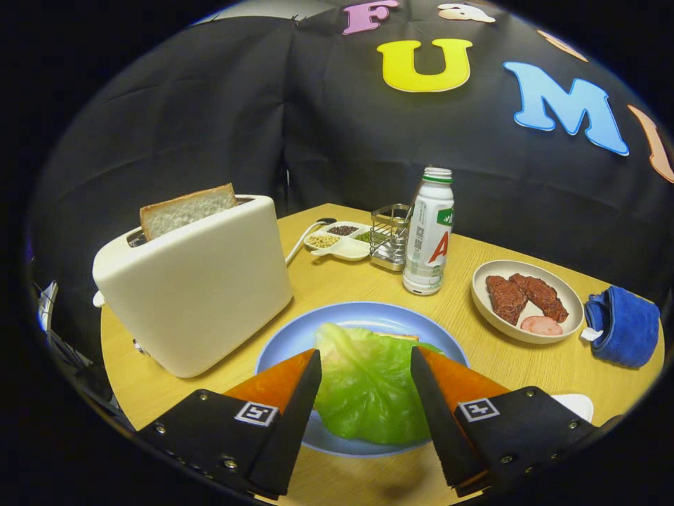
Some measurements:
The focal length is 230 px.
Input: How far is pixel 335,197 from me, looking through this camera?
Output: I'd estimate 0.787 m.
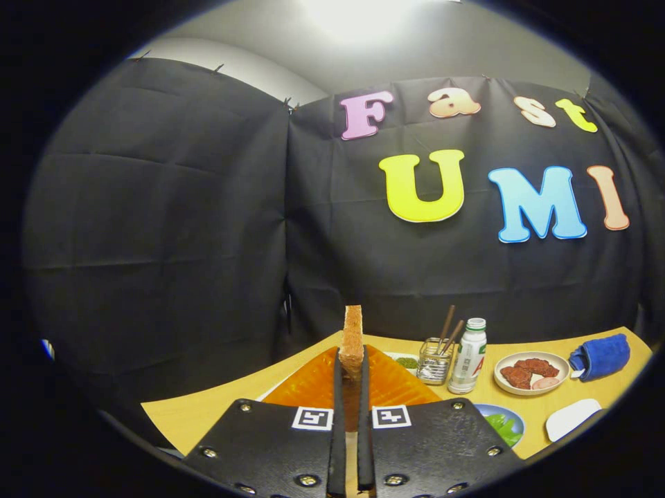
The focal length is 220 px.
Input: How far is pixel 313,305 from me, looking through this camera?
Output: I'd estimate 0.896 m.
